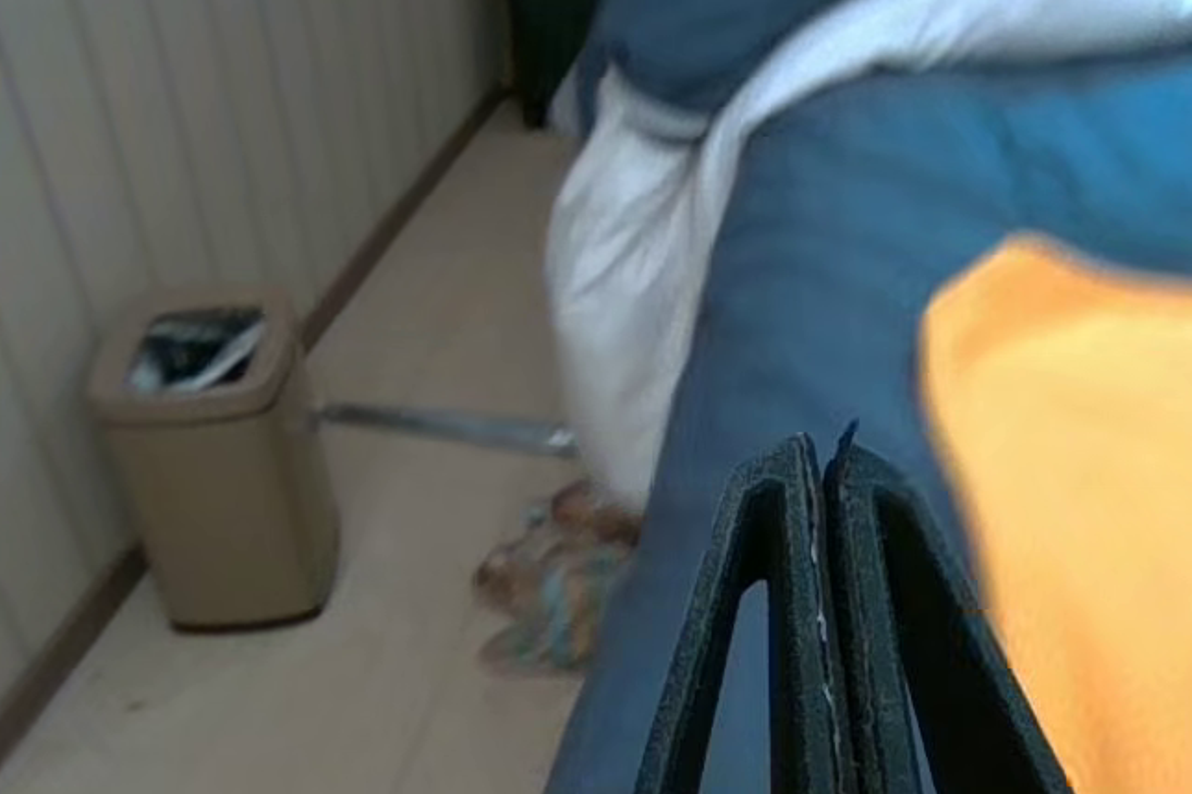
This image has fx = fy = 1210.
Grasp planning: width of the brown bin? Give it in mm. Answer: The brown bin: about 162 millimeters.
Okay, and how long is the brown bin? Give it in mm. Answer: around 320 millimeters
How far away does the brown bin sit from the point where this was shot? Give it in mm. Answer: About 1038 millimeters.
